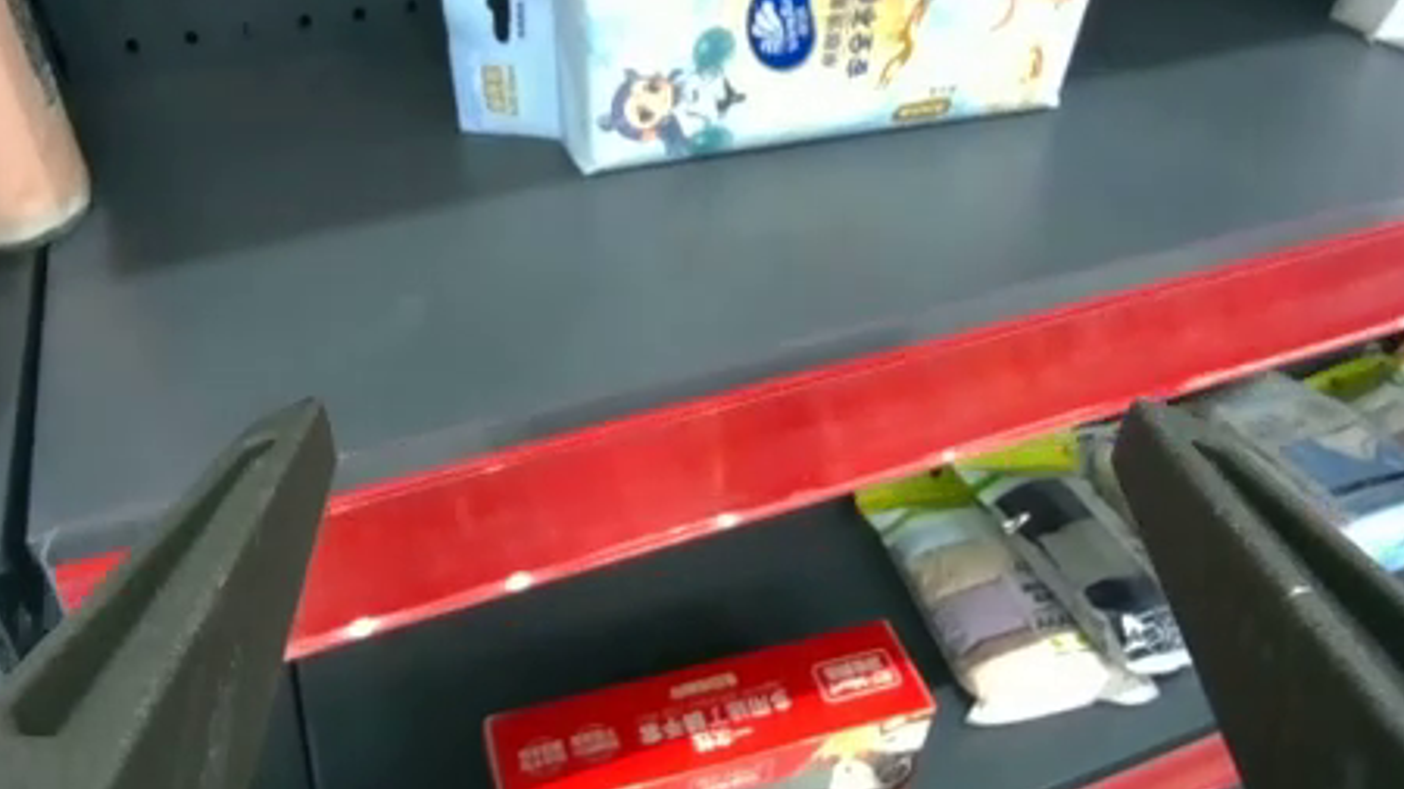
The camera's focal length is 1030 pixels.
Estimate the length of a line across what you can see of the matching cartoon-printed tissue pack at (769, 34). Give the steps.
True size ≈ 24.1 cm
Edges: (450, 34), (1074, 34)
Apparent size = 1074 - 450 = 624 px
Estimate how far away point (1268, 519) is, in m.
0.106
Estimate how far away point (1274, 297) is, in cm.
34.7
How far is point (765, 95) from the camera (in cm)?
37.7
